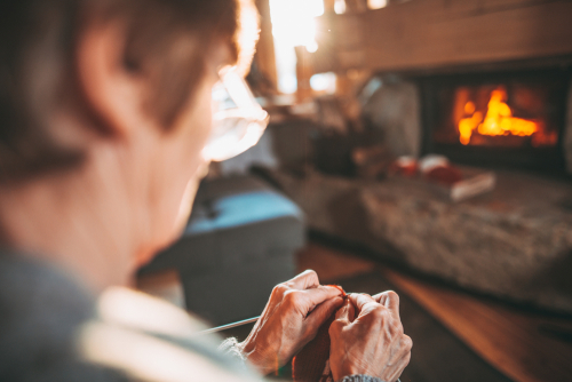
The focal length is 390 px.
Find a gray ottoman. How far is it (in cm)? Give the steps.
Location: (235, 248)
Opposite edges: (193, 311), (272, 189)
Apparent size = sqrt((272 - 193)^2 + (311 - 189)^2) = 145 px
Actual size: about 43.9 cm
Distance = focal length * actual size / apparent size = 390 * 43.9 / 145 = 118.1 cm
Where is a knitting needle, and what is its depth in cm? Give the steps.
Location: (229, 326)
Opposite edges: (197, 333), (259, 317)
Apparent size = sqrt((259 - 197)^2 + (333 - 317)^2) = 64 px
Actual size: about 9.3 cm
Distance = focal length * actual size / apparent size = 390 * 9.3 / 64 = 56.7 cm
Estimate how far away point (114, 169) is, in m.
0.27
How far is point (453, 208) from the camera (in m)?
1.26
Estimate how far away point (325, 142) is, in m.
1.71
